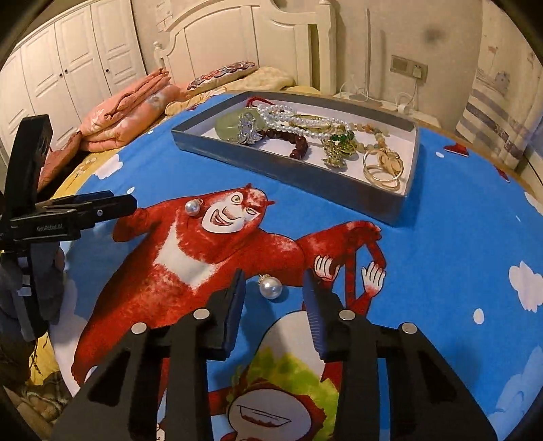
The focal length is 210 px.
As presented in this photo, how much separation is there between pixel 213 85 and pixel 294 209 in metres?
0.935

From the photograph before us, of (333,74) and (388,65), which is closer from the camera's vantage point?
(388,65)

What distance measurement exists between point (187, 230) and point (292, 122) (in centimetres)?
18.6

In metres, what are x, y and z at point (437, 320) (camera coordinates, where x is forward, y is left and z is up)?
(0.095, -0.108, -0.063)

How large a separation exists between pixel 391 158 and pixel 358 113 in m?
0.125

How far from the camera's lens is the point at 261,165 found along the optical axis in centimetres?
19.0

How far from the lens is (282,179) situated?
0.616 ft

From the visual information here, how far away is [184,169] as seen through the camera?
9.08 inches

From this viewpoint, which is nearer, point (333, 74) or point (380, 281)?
point (380, 281)

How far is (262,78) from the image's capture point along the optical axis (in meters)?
0.820

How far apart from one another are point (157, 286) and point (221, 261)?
2.10 inches

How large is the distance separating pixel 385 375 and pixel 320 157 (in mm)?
201

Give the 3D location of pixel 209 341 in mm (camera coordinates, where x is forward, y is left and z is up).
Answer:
(64, 23, -42)

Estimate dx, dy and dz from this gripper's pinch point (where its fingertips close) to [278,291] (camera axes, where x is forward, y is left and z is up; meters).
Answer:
(-0.008, -0.002, -0.004)

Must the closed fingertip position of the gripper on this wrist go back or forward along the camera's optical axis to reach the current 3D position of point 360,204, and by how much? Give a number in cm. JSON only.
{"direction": "forward", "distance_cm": 2.4}

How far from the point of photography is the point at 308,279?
109 mm

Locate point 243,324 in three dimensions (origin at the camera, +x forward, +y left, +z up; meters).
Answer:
(0.115, 0.018, -0.060)

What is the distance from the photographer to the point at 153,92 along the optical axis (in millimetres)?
859

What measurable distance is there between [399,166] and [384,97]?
92.2cm

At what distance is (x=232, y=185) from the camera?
0.197 metres

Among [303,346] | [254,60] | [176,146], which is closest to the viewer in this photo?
[303,346]

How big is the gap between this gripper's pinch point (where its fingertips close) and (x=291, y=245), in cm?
3.1

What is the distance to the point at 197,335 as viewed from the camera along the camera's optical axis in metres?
0.064

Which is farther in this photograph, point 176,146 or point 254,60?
point 254,60

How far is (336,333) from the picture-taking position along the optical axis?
0.069 m

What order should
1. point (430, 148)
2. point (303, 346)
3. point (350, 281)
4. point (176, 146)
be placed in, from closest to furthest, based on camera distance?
point (303, 346), point (350, 281), point (430, 148), point (176, 146)

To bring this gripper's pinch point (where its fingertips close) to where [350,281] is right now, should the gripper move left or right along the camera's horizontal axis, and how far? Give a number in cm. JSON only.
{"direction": "right", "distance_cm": 4.9}
